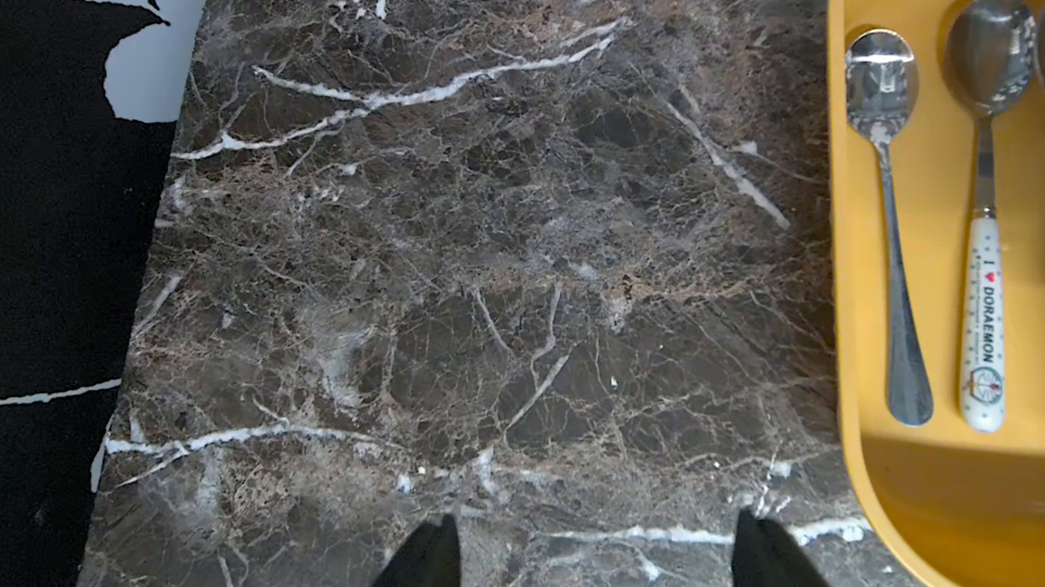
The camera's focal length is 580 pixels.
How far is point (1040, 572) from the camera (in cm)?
19.6
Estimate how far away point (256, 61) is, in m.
0.360
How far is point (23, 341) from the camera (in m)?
0.313
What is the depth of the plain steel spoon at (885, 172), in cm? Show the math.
Real size ~ 16.1 cm
Edge pixels: (879, 29), (898, 420)
Size in pixels = sqrt((898 - 879)**2 + (420 - 29)**2) = 391 px
Depth = focal length * real size / size in pixels = 580 * 16.1 / 391 = 23.9 cm
